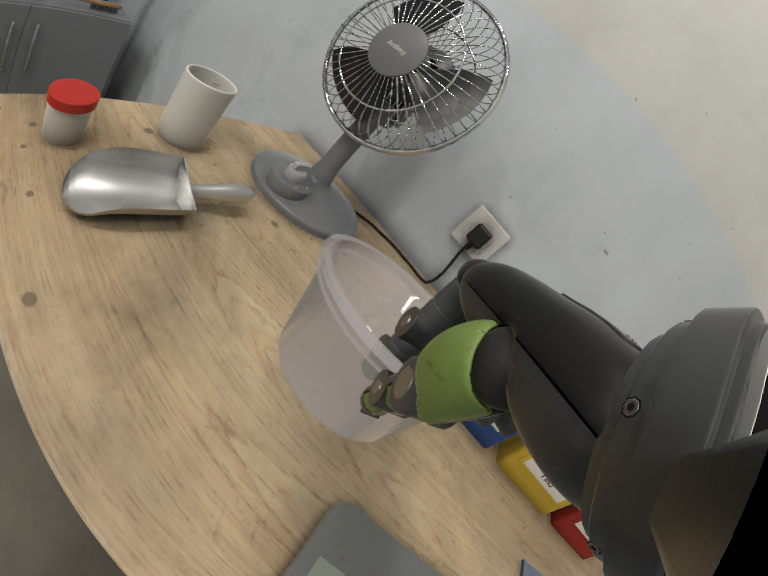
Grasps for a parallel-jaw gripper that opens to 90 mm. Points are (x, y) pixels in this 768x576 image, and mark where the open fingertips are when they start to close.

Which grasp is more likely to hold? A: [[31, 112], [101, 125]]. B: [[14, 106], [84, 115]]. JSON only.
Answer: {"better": "A", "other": "finger_hits_object"}

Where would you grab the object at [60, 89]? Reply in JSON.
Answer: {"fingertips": [[34, 110], [100, 122]]}

